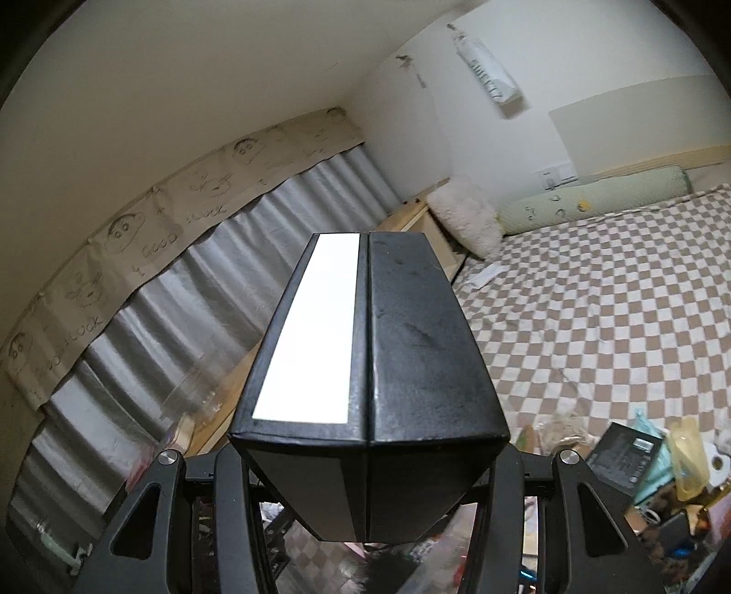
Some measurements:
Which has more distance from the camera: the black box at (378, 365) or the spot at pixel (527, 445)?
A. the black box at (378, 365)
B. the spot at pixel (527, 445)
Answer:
B. the spot at pixel (527, 445)
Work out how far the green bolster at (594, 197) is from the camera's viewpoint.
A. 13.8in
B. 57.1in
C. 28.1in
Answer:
C. 28.1in
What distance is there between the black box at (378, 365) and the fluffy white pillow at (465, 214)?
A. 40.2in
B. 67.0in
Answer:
A. 40.2in
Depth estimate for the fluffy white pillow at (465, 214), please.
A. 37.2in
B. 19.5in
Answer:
A. 37.2in
